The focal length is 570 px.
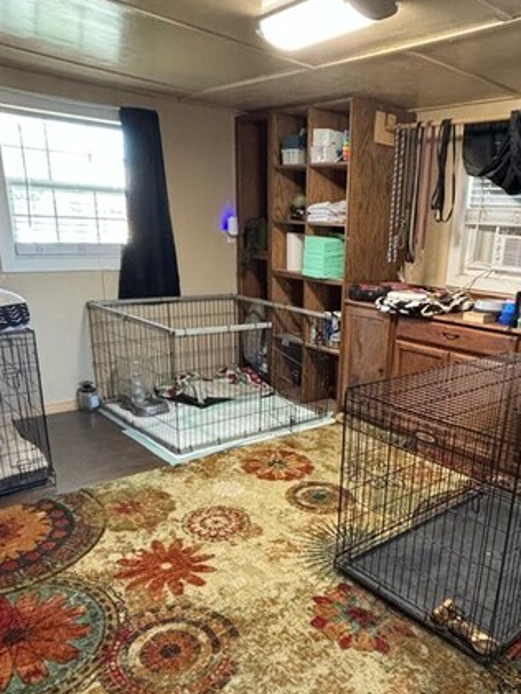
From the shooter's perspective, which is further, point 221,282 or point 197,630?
point 221,282

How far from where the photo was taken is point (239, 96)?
426 cm

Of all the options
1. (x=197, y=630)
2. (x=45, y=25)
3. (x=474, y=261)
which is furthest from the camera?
(x=474, y=261)

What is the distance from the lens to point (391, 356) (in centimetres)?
365

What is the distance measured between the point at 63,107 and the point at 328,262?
2000 millimetres

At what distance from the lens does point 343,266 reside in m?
4.03

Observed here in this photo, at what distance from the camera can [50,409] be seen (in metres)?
4.34

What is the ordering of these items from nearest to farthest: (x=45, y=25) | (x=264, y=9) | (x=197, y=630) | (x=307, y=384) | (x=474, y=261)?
(x=197, y=630) → (x=264, y=9) → (x=45, y=25) → (x=474, y=261) → (x=307, y=384)

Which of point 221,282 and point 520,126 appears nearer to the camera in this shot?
point 520,126

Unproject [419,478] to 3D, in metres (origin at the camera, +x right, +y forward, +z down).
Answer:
(0.90, 3.00, 0.75)

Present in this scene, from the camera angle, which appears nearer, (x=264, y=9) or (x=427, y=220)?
(x=264, y=9)

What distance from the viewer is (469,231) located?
3.84 m

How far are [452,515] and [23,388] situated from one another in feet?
8.93

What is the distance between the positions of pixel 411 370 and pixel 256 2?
6.86 ft

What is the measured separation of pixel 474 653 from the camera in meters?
1.75

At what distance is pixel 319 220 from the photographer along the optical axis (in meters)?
4.22

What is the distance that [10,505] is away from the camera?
2928mm

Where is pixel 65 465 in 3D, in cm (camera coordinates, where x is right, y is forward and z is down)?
(-108, 338, 71)

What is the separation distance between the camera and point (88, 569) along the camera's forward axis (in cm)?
233

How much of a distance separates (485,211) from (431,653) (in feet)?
9.56

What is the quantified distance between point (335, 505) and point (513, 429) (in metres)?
0.97

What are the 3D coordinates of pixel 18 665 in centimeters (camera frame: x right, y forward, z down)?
(-76, 184, 104)

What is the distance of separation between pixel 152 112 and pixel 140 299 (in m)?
1.31
